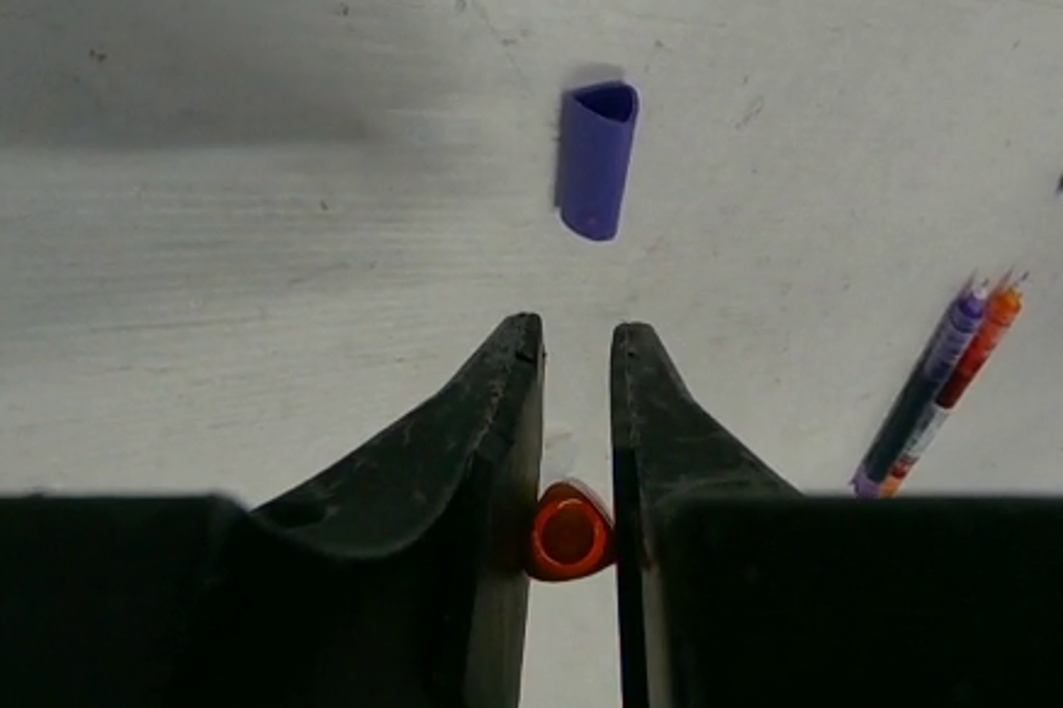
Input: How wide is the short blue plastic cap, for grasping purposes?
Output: Approx. 1.4 cm.
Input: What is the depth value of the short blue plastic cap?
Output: Approx. 17.5 cm.
